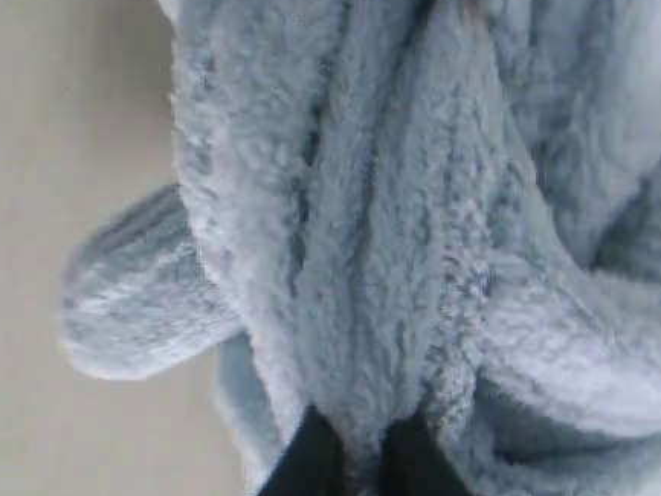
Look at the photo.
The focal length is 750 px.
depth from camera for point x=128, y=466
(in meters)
0.216 m

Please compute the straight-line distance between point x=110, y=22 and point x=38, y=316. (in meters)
0.082 m

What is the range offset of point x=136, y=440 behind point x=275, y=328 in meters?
0.098 m

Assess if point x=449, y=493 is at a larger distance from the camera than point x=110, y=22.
no

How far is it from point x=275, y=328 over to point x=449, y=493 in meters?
0.041 m

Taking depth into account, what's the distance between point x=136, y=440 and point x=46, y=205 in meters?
0.070 m

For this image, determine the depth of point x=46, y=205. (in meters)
0.208 m

